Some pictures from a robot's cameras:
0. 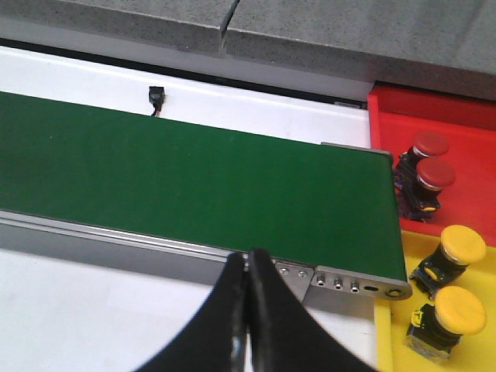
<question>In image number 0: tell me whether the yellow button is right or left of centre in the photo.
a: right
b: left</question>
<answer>a: right</answer>
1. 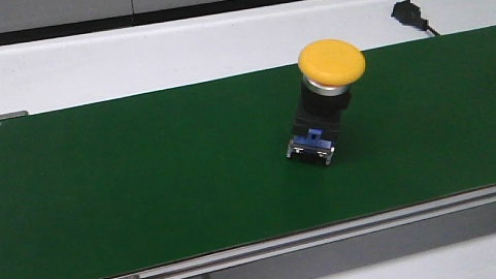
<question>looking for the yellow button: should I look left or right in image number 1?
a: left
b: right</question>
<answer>b: right</answer>
